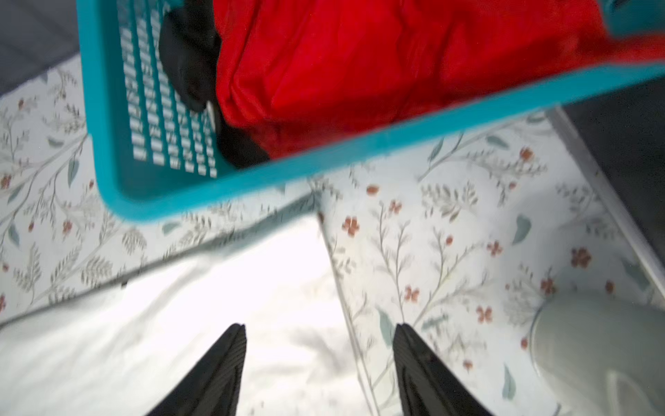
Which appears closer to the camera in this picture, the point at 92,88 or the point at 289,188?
the point at 92,88

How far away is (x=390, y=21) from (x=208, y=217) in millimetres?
241

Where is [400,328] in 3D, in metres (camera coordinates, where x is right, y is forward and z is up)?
(0.026, 0.091, -0.043)

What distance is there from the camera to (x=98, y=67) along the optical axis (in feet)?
0.482

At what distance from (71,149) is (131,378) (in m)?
0.251

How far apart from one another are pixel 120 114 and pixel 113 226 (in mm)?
157

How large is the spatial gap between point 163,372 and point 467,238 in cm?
31.6

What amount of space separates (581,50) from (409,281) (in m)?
0.187

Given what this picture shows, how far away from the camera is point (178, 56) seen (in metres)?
0.177

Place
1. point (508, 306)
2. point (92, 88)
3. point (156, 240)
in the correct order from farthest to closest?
point (156, 240) > point (508, 306) > point (92, 88)

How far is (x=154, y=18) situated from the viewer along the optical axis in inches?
7.74

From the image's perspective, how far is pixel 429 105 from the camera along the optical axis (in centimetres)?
18.7

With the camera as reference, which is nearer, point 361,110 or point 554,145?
point 361,110

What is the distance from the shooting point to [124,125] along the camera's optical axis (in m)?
0.151

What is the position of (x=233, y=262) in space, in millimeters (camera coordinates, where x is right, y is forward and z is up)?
(-101, 232, -51)

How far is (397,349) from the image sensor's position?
0.311ft

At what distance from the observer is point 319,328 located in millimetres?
220

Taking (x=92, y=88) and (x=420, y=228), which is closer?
(x=92, y=88)

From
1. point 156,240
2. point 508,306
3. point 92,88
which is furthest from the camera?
point 156,240

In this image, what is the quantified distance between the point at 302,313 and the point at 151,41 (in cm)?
26.1

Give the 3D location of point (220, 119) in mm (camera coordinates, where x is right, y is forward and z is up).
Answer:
(-105, 211, 77)

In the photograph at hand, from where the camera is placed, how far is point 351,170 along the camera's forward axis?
9.25 inches

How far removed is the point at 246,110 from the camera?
0.200 meters
